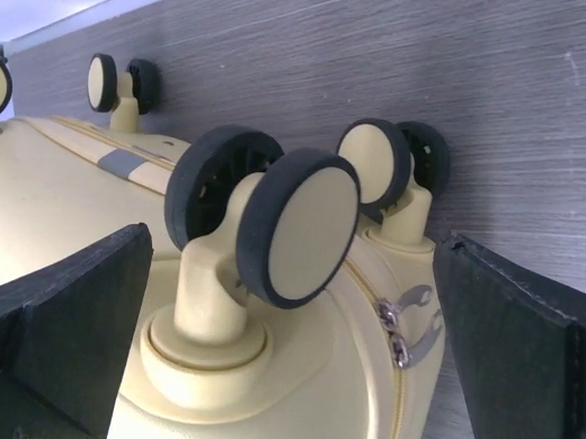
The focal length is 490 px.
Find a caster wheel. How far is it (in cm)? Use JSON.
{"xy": [300, 215], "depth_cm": 15.1}
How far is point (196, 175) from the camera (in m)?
0.16
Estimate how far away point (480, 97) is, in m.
0.29
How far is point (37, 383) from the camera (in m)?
0.09
